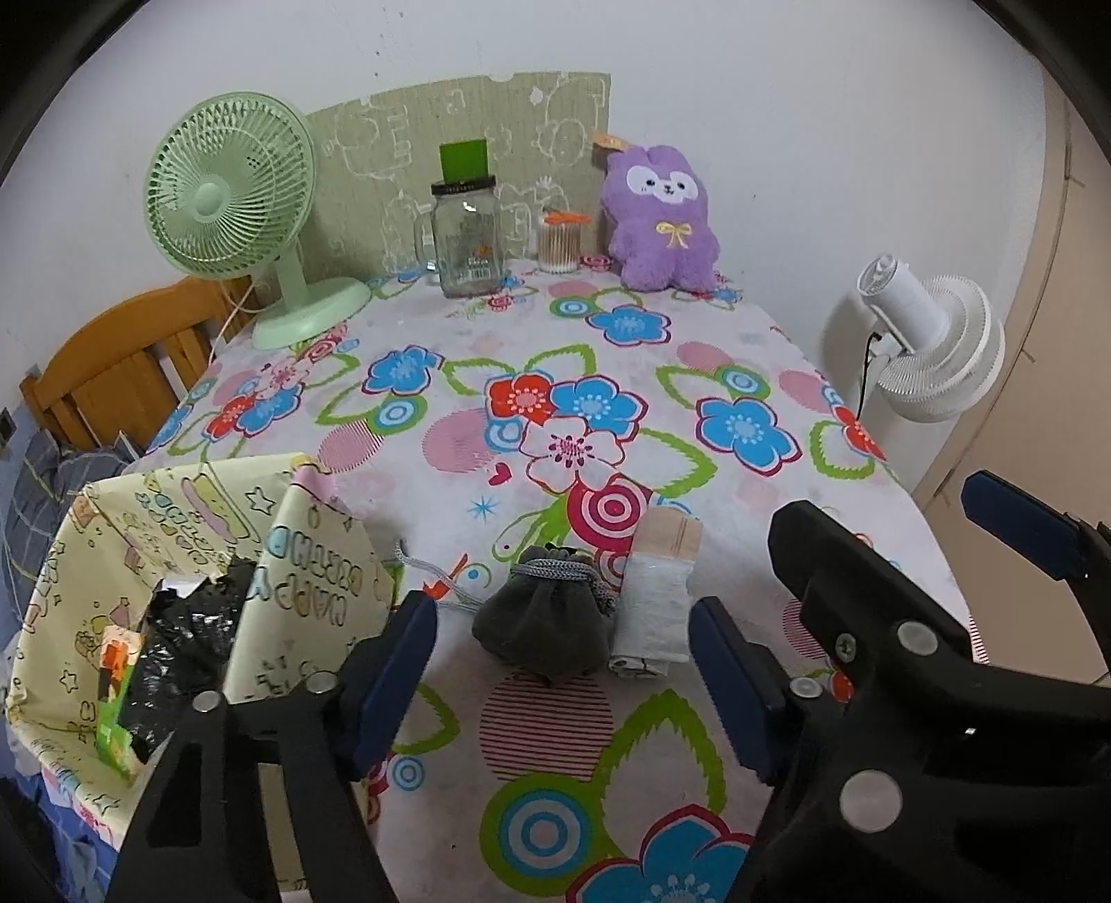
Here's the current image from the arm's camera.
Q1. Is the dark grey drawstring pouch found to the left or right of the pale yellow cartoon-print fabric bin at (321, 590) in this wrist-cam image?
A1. right

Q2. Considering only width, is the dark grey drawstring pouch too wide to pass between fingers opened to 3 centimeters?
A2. Yes

